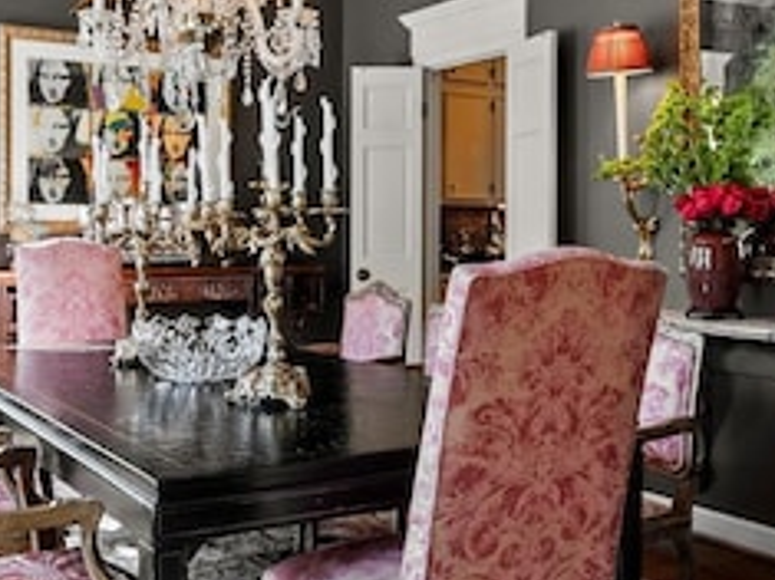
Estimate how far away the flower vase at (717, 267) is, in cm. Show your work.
Opposite edges: (713, 228), (713, 318)
Real size ≈ 32.2 cm
Size in pixels = 318 - 228 = 90 px
Focal length ≈ 1060 px
Depth = focal length * real size / size in pixels = 1060 * 32.2 / 90 = 379.2 cm
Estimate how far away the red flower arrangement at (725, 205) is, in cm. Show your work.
Opposite edges: (673, 207), (774, 201)
Real size ≈ 35.2 cm
Size in pixels = sqrt((774 - 673)^2 + (207 - 201)^2) = 101 px
Depth = focal length * real size / size in pixels = 1060 * 35.2 / 101 = 369.4 cm
